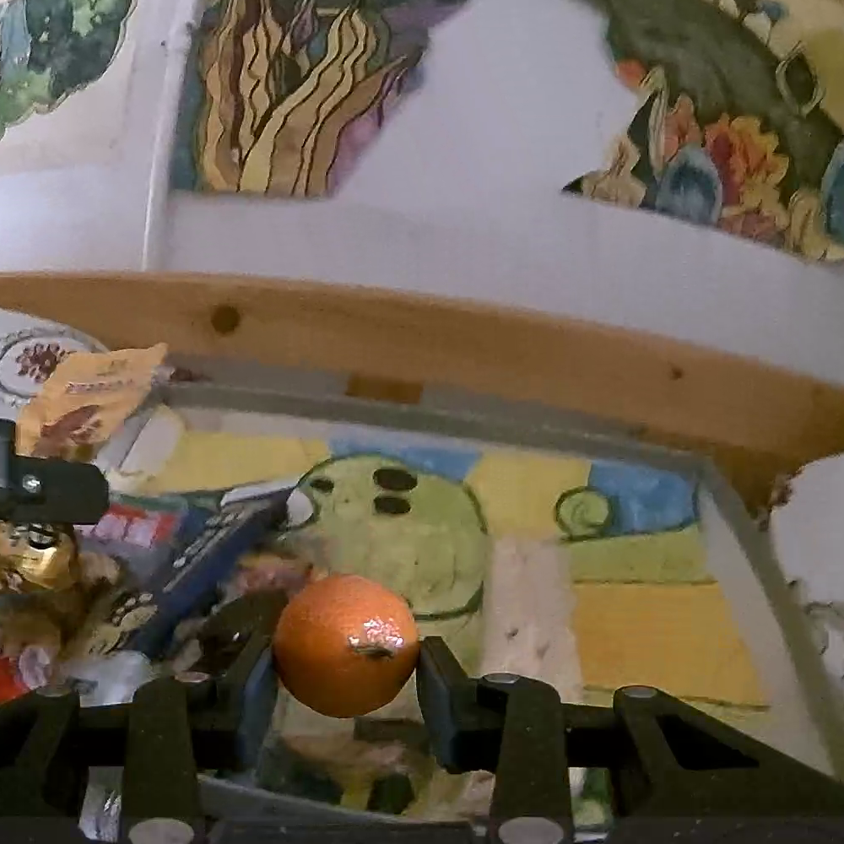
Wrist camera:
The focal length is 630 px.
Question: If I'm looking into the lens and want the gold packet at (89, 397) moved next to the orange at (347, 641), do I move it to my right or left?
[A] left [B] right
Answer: [A] left

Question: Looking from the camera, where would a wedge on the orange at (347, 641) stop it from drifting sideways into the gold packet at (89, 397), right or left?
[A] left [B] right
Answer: [A] left

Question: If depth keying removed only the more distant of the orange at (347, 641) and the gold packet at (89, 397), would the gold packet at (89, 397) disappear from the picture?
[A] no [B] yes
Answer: [B] yes

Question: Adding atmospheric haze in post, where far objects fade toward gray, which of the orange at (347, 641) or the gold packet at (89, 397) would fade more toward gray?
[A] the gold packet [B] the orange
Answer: [A] the gold packet

